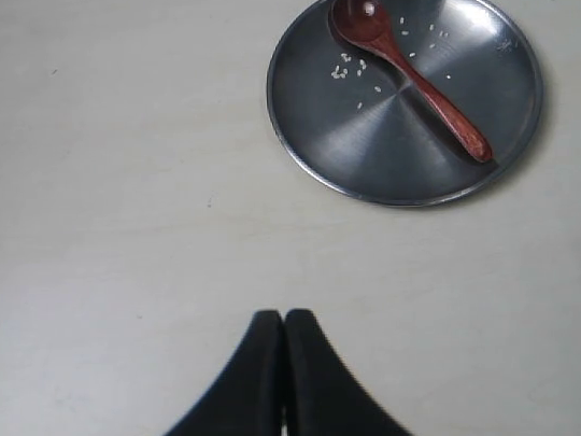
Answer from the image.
- Using depth, how far is point column 324, row 267 from point column 225, row 5 in cm?
= 24.7
- how far is point column 126, row 310 from point column 408, row 220 in real life
Measure in cm.
= 20.6
- Say the depth of point column 408, row 220. Measure in cm.
= 37.8
- Taking depth into account, what's the distance between point column 469, row 355 and point column 73, row 395 in cm?
= 25.5
